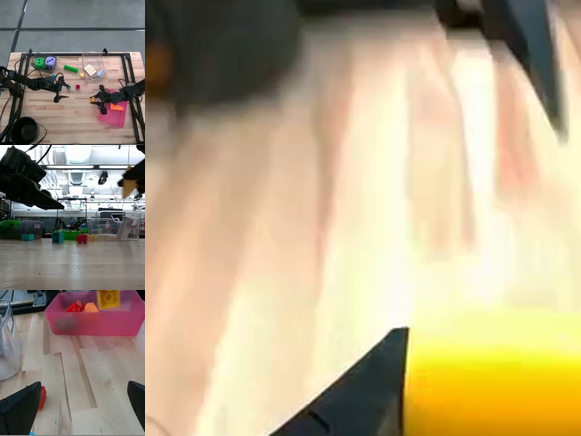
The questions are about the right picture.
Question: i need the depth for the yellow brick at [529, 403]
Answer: 7.9 centimetres.

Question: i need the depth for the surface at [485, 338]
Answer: 8.6 centimetres.

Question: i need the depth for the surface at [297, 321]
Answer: 32.5 centimetres.

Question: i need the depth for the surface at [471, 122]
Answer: 44.2 centimetres.

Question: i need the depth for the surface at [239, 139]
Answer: 47.7 centimetres.

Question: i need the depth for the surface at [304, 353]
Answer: 30.7 centimetres.

